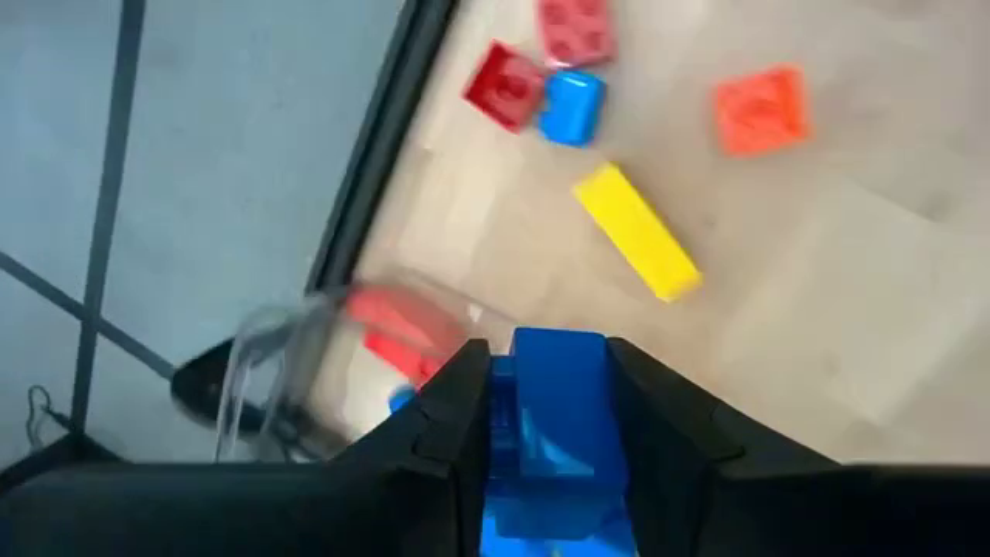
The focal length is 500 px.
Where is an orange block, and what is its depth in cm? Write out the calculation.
Pixel: (761, 110)
Edge pixels: (753, 75), (769, 151)
Size in the image = sqrt((769 - 753)^2 + (151 - 75)^2) = 78 px
Real size: about 3.3 cm
Depth = focal length * real size / size in the image = 500 * 3.3 / 78 = 21.2 cm
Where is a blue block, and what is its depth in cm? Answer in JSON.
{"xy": [557, 416], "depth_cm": 8.7}
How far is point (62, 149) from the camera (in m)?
1.317
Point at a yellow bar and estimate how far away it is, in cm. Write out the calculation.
Pixel: (639, 232)
Edge pixels: (590, 174), (687, 291)
Size in the image = sqrt((687 - 590)^2 + (291 - 174)^2) = 152 px
Real size: about 7.7 cm
Depth = focal length * real size / size in the image = 500 * 7.7 / 152 = 25.3 cm
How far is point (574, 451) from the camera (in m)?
0.084
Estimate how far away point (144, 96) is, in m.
1.108
